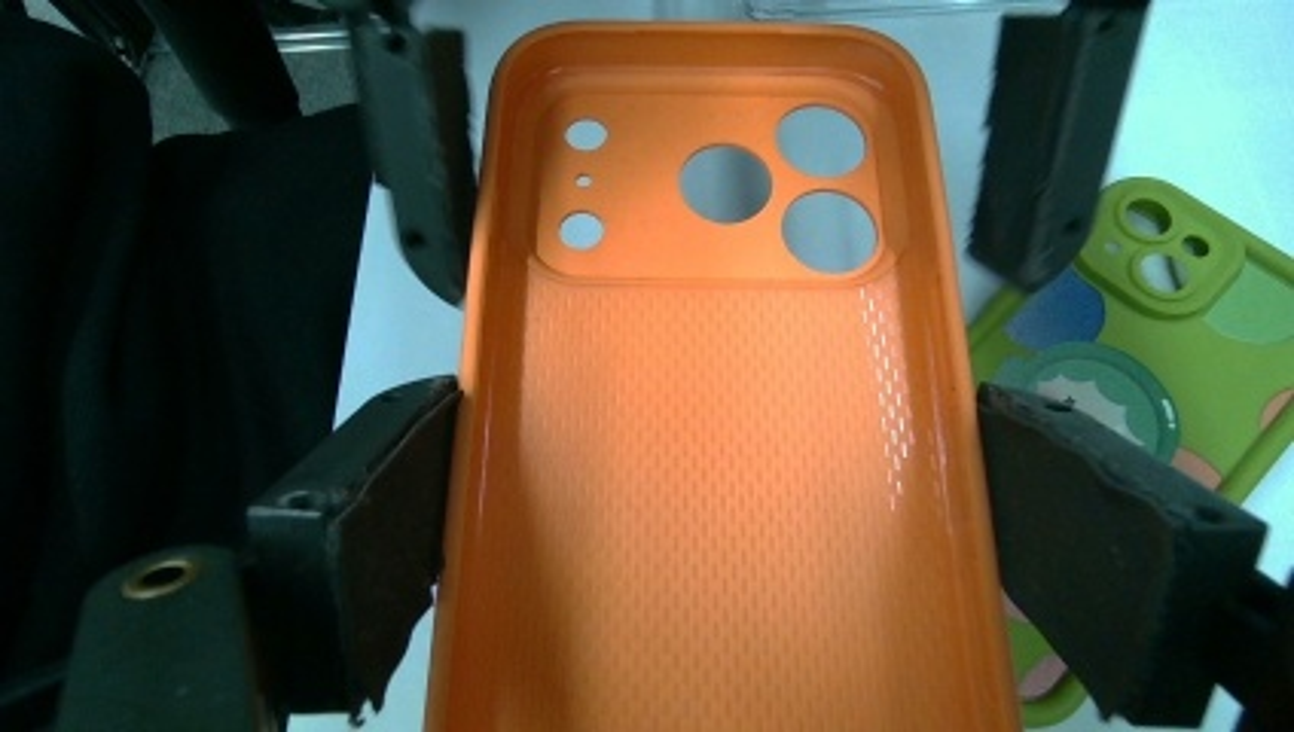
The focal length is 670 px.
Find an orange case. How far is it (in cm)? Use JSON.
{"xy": [721, 571], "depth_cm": 8.3}
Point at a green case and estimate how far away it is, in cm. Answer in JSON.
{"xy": [1152, 337], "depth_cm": 17.8}
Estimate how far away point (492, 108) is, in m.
0.100
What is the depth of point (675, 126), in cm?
10.6
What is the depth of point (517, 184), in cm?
10.1
